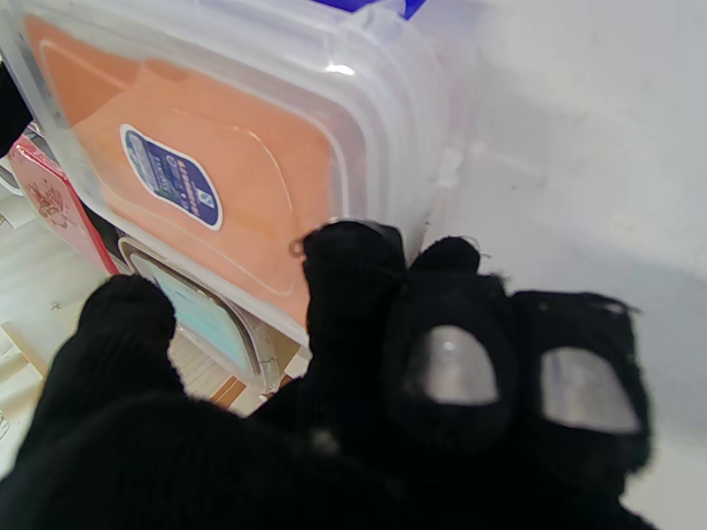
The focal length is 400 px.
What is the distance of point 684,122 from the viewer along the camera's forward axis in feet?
0.396

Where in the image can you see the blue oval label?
(172, 177)

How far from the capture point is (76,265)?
0.693m

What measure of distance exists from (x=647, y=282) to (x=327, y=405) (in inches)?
5.75

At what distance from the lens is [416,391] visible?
0.208ft

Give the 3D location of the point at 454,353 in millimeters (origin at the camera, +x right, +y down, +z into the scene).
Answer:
(16, 14, 65)

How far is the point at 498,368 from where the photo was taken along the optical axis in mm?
65

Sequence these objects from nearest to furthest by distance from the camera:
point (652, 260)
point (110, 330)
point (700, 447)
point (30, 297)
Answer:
point (110, 330)
point (652, 260)
point (700, 447)
point (30, 297)

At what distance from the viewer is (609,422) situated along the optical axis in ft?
0.200

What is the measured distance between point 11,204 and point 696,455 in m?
1.024

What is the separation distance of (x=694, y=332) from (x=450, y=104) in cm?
13.1

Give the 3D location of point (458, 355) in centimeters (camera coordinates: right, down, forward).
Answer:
(1.7, 1.4, 6.5)

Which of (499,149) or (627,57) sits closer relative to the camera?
(627,57)

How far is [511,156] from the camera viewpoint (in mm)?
156

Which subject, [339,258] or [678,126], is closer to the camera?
[339,258]

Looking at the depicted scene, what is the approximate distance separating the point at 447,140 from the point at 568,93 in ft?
0.154

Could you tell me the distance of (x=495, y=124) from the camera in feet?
0.500

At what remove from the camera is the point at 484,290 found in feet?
0.245
